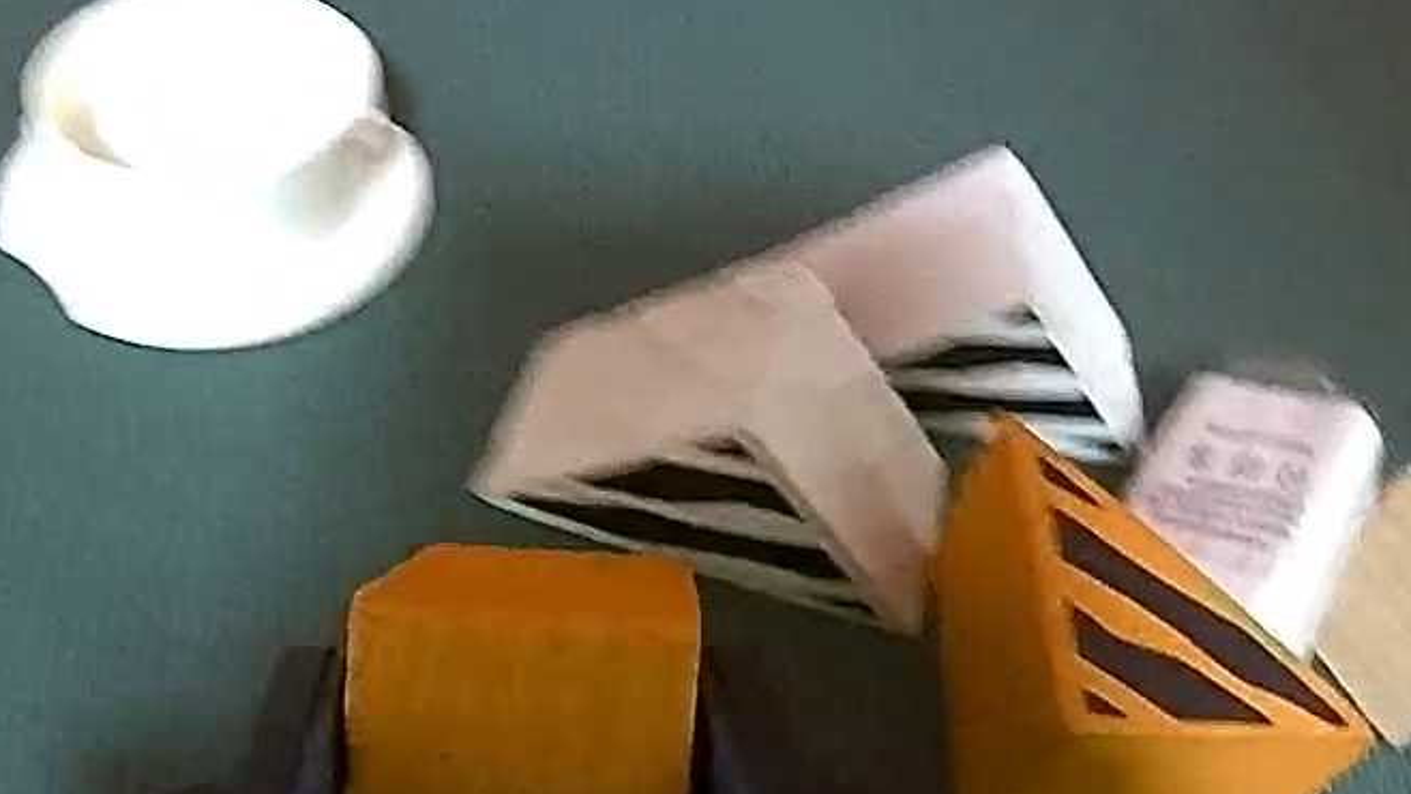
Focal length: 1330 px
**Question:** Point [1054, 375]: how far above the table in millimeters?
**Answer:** 16 mm

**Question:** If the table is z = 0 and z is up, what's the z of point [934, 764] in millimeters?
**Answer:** 0 mm

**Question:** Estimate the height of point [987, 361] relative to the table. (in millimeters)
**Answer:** 16 mm

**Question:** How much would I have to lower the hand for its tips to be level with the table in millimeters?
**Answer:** 15 mm

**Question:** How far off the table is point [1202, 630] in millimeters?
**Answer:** 29 mm

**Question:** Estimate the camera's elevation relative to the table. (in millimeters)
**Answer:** 133 mm

